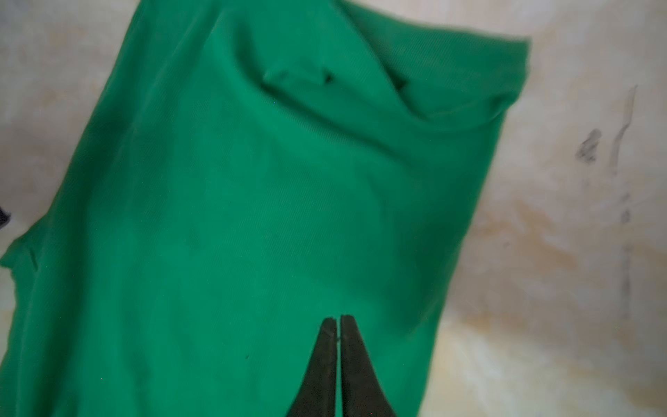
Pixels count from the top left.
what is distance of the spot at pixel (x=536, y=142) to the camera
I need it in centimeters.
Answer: 16.4 cm
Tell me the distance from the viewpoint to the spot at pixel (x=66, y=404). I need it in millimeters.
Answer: 169 mm
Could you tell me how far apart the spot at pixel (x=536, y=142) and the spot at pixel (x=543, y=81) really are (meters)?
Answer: 0.047 m
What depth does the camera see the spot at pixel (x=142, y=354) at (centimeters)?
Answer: 16.7 cm
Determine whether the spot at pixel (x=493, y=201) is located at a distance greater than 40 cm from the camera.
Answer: no
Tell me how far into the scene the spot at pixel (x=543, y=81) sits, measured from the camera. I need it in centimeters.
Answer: 17.2 cm
